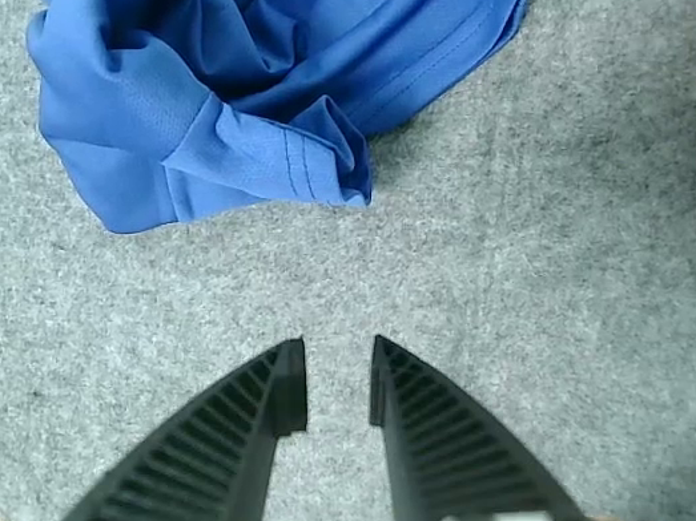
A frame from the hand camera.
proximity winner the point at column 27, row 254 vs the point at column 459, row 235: the point at column 459, row 235
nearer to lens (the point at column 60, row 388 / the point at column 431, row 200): the point at column 431, row 200
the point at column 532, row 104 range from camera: 250 millimeters
